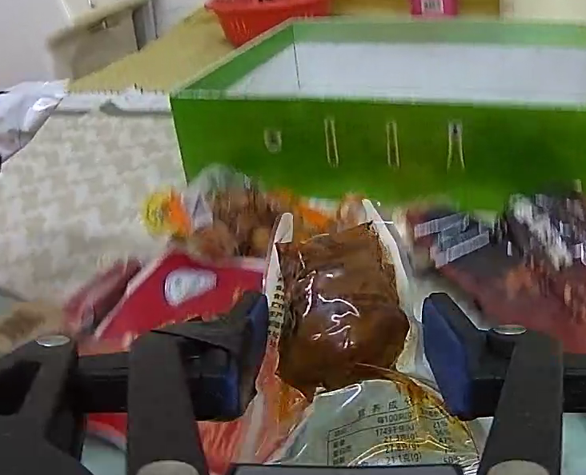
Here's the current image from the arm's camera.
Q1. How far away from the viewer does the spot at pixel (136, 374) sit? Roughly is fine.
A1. 0.08m

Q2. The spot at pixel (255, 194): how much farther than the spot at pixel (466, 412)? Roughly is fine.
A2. 0.22m

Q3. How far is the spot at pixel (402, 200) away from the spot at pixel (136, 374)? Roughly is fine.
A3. 0.28m

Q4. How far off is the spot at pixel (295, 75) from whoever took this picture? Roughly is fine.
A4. 0.55m

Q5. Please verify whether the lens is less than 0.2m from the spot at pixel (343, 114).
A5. no

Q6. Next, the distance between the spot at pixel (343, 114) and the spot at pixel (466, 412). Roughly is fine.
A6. 0.26m

